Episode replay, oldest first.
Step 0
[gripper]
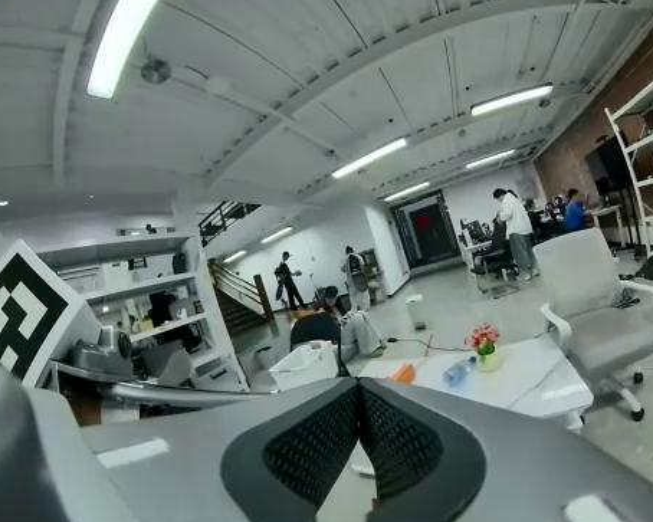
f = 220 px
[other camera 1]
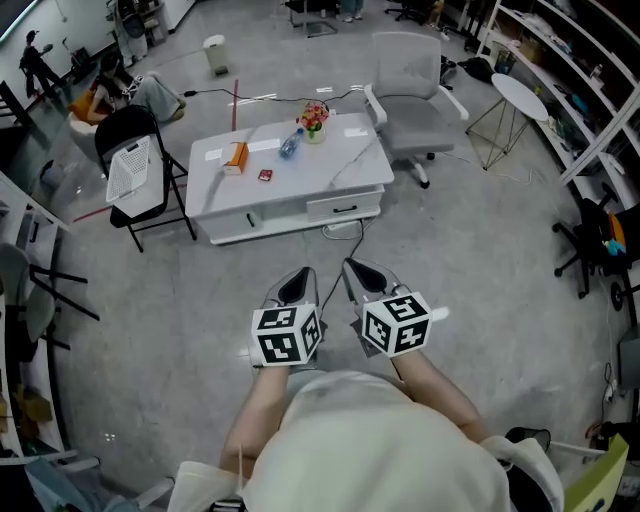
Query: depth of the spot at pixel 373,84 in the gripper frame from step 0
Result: 1.99 m
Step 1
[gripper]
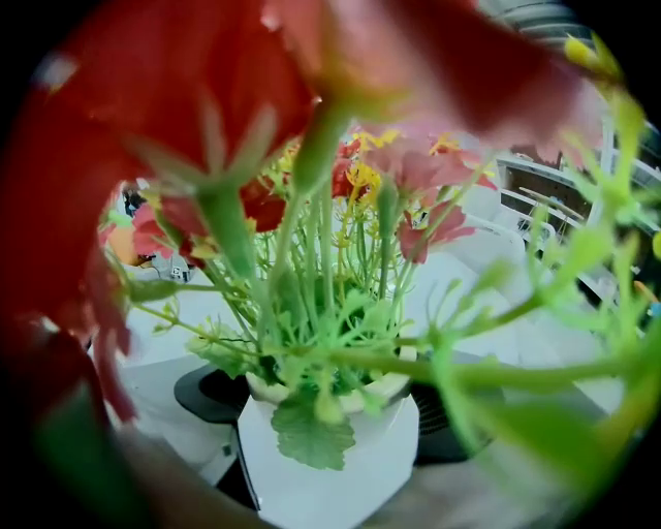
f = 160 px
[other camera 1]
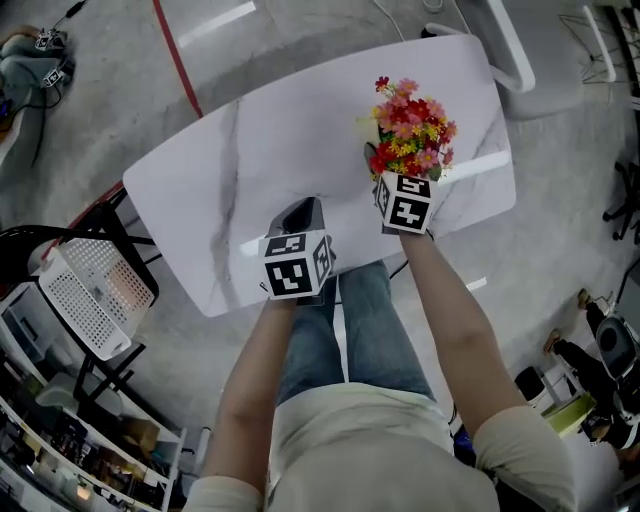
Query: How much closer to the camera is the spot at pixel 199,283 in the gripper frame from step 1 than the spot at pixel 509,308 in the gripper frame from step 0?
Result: 0.90 m
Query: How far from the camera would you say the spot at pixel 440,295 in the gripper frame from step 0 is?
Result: 3.55 m
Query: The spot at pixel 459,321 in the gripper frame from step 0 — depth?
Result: 2.20 m
